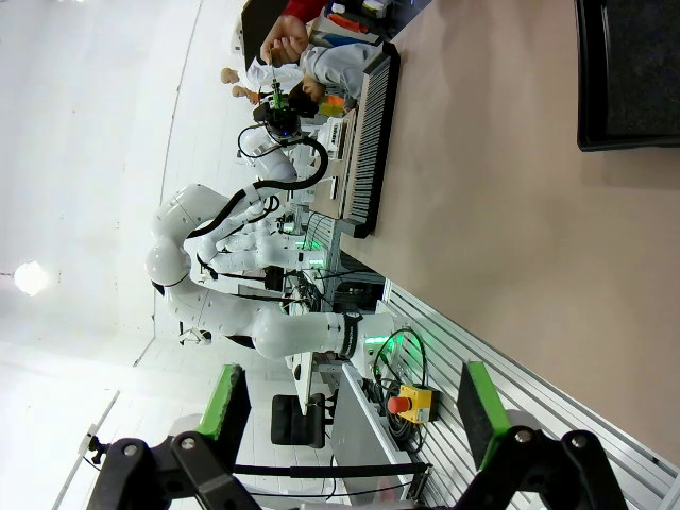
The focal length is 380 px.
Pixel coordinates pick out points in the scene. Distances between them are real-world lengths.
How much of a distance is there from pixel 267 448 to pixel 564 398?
134.80 inches

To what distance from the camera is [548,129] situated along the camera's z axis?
34.4 centimetres

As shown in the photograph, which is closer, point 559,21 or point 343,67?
point 559,21

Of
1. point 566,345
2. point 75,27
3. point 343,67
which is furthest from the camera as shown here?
point 75,27

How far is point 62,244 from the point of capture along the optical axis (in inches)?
168.71

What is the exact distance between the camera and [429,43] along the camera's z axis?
0.66 metres

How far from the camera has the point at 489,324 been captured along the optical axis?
0.43m

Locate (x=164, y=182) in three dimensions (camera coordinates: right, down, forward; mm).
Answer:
(-2292, -1061, 4493)

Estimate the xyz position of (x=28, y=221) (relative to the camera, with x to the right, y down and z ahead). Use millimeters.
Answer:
(-4387, -600, 4027)

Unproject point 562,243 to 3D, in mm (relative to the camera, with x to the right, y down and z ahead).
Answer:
(211, -20, 323)

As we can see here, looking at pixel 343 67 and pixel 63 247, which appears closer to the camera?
pixel 343 67

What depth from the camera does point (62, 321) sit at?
4.52 metres

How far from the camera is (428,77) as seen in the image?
2.150 ft

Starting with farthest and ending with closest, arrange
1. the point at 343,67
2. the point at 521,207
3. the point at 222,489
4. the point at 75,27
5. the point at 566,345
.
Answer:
the point at 75,27, the point at 343,67, the point at 521,207, the point at 566,345, the point at 222,489

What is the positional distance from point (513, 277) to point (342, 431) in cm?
102.4

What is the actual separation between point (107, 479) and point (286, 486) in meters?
3.18

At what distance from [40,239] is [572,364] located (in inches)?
231.71

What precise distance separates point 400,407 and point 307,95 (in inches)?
86.13

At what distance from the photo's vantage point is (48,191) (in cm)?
404.2

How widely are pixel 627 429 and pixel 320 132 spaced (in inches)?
105.02

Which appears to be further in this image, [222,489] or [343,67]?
[343,67]

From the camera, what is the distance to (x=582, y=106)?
0.861 ft

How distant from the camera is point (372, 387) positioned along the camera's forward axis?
43.14 inches
